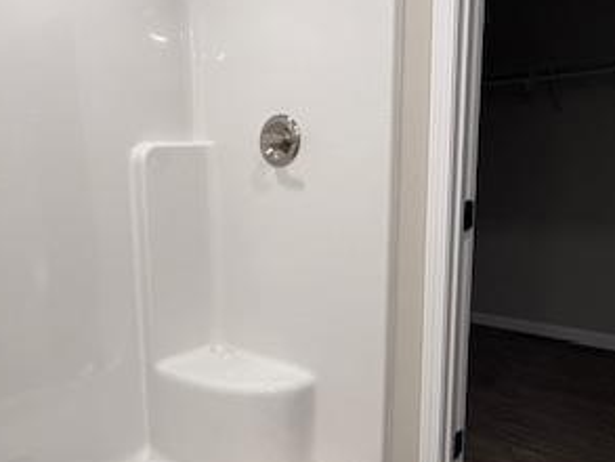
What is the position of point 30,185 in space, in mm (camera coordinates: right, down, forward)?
(-902, -146, 1599)

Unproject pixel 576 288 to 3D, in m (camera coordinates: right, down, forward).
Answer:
(1.78, 0.42, 4.10)

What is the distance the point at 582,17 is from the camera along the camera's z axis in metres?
3.94

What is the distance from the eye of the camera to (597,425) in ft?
9.34

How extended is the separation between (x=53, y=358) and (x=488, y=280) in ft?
11.8

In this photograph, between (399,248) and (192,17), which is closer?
(399,248)

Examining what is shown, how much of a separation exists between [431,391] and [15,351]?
4.38 ft

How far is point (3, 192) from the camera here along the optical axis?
1529 millimetres

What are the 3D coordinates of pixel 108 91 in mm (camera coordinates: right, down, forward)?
(-715, -490, 1811)

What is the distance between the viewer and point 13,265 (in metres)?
1.57

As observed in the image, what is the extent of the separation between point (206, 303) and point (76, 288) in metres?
0.58

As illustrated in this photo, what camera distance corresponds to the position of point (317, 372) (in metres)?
1.94

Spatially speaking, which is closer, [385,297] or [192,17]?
[385,297]

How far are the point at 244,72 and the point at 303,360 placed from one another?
1077 mm

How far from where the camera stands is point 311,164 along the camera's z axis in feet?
6.14

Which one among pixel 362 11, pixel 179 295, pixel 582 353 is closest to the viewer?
pixel 362 11

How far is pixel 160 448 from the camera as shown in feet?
6.59

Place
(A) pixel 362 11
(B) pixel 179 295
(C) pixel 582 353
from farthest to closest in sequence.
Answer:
(C) pixel 582 353 > (B) pixel 179 295 > (A) pixel 362 11

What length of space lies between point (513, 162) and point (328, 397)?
9.69ft

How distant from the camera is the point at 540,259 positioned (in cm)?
424

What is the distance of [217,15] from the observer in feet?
6.68

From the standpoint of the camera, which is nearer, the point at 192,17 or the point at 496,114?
the point at 192,17

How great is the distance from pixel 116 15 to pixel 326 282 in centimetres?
119
